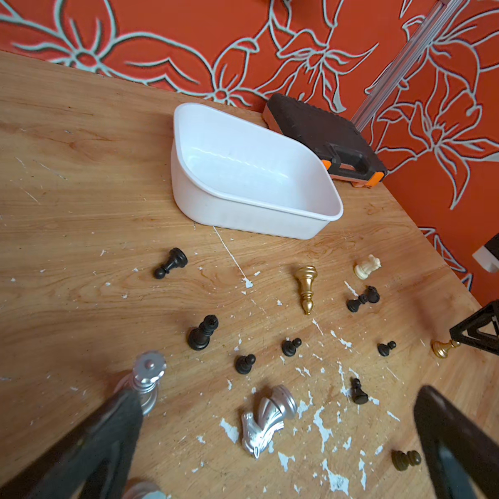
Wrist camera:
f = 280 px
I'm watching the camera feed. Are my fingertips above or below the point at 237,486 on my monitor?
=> Above
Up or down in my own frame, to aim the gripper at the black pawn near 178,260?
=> down
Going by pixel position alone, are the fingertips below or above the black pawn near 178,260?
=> Below
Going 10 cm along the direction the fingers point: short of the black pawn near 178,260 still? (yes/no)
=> Yes
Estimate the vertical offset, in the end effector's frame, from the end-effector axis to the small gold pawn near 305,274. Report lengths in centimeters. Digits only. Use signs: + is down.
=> 10.9
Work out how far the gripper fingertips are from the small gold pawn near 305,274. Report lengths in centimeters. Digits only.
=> 26.6
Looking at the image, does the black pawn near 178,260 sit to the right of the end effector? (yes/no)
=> No
